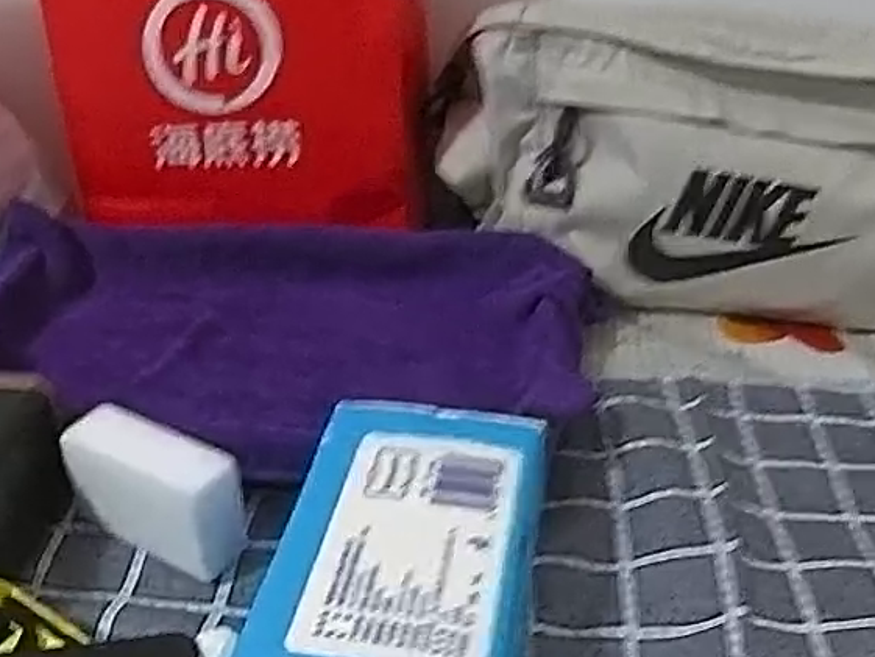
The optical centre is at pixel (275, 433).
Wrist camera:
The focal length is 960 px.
Query: Identify the white sponge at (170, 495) and give its position relative to the camera as x, y, z in inches, using the axes x right, y down, z forward.
Result: [-2.0, 0.7, 15.1]
Query: Identify the blue tissue pack and give its position relative to the camera as x, y, z in inches, using the axes x right, y down, z forward.
Result: [1.0, 2.5, 11.8]
